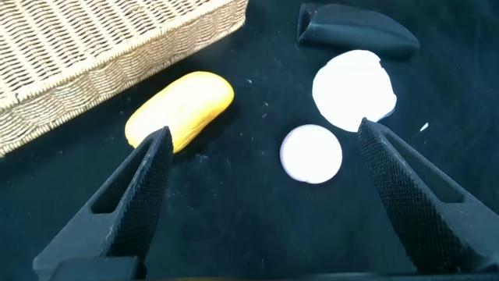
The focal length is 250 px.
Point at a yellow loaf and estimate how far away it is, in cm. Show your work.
Position in the image: (196, 97)
Edges: (159, 92), (197, 133)
Span in the image = √((197 - 159)² + (133 - 92)²) = 56 px
Real span ≈ 5.6 cm
Distance = focal length · real span / span in the image = 250 · 5.6 / 56 = 25.0 cm
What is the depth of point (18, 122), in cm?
22.2
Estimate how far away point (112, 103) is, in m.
0.28
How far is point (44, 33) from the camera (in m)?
0.23
